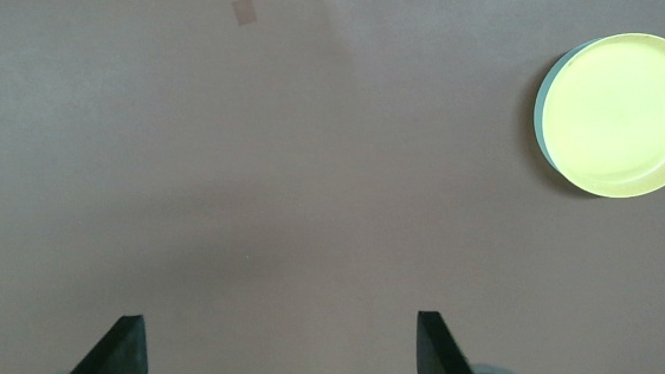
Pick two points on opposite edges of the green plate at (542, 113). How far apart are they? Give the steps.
Physical size ≈ 18.7 cm
Opposite edges: (610, 37), (610, 197)
Size in pixels = 197 - 37 = 160 px
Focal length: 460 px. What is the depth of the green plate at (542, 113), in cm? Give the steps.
Distance = focal length × physical size / size in pixels = 460 × 18.7 / 160 = 53.8 cm
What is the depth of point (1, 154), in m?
0.581
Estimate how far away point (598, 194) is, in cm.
53.6
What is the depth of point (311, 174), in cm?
56.8
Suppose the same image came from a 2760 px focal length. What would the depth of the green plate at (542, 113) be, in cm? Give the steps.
Distance = focal length × physical size / size in pixels = 2760 × 18.7 / 160 = 322.6 cm
